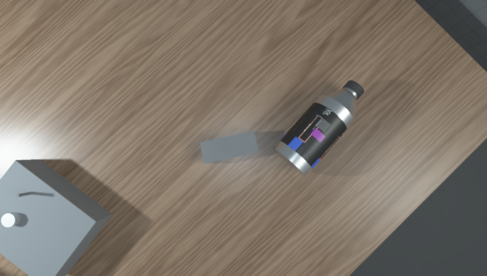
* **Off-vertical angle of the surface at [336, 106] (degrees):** 79
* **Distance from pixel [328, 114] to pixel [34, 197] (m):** 0.45
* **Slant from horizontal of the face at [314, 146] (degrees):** 13
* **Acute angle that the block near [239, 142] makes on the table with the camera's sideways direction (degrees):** 12
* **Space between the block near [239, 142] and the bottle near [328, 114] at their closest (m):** 0.02
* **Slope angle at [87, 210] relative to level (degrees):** 89
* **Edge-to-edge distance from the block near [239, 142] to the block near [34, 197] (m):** 0.17
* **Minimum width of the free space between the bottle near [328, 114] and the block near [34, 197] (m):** 0.28
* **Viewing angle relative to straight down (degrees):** 3
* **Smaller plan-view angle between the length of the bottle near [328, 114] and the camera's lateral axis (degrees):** 48
